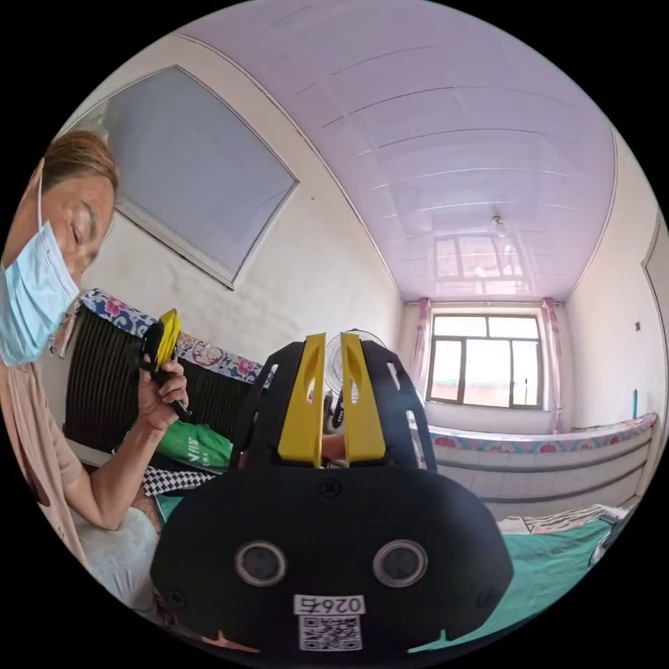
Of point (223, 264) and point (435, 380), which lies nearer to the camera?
point (223, 264)

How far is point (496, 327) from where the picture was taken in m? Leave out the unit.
3.09

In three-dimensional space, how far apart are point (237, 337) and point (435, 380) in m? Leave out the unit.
3.47

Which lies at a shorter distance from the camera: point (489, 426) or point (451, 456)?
point (451, 456)

